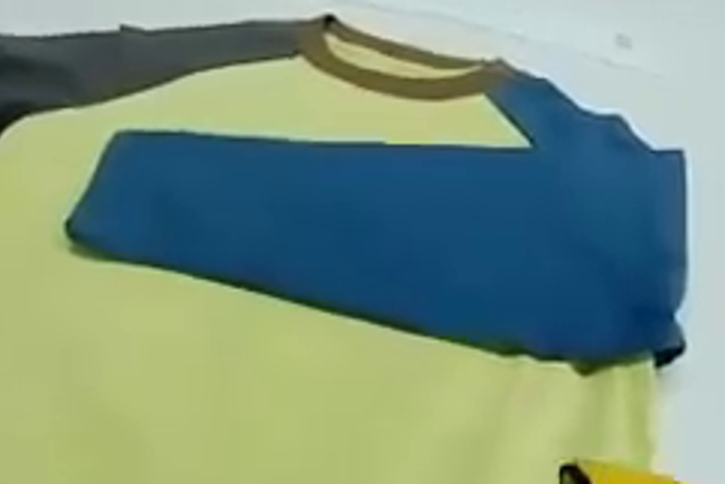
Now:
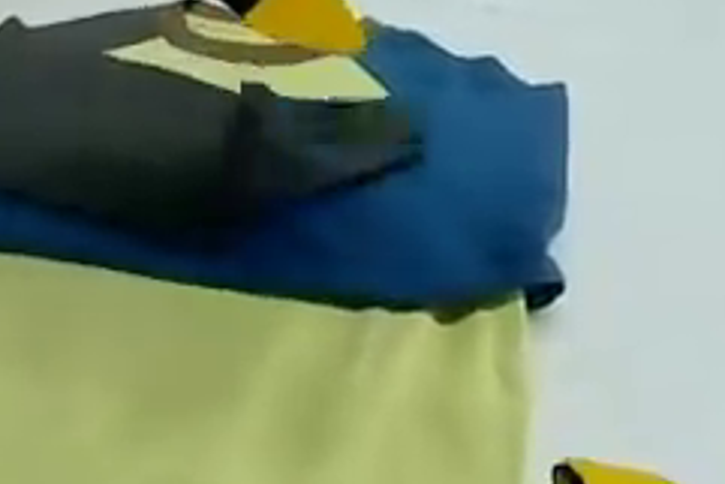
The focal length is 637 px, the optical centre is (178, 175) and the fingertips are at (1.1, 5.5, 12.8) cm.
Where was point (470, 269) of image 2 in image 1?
[606, 327]
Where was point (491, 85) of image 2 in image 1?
[619, 145]
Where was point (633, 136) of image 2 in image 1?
out of view
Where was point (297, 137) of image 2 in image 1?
[442, 180]
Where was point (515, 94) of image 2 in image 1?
[640, 157]
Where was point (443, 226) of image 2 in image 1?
[581, 282]
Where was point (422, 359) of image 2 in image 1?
[563, 408]
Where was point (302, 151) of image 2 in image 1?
[448, 195]
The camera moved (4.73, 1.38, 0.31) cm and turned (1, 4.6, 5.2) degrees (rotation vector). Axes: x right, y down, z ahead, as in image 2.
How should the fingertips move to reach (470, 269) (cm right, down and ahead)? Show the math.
In image 1: (606, 327)
Lens distortion: too large to triangulate
Depth by eye ≈ 20.8 cm
Right of the camera ≈ 10.4 cm
Down from the camera ≈ 3.3 cm
Offset = (right, down, depth) - fingertips = (10.4, 3.3, 20.8) - (1.1, 5.5, 12.8) = (9.3, -2.2, 8.0) cm
Between the fingers? no
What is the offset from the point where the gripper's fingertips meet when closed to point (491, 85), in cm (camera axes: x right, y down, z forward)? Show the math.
In image 1: (619, 145)
Lens distortion: too large to triangulate
Depth by eye ≈ 29.6 cm
Right of the camera ≈ 16.1 cm
Down from the camera ≈ -4.6 cm
Offset = (right, down, depth) - fingertips = (16.1, -4.6, 29.6) - (1.1, 5.5, 12.8) = (15.0, -10.1, 16.8) cm
Between the fingers? no
